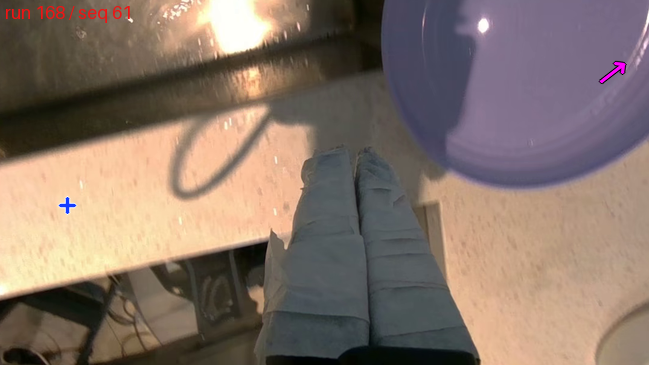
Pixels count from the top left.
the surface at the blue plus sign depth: 27.7 centimeters
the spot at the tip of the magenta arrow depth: 25.2 centimeters
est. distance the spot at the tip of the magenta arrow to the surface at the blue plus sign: 39.0 centimeters
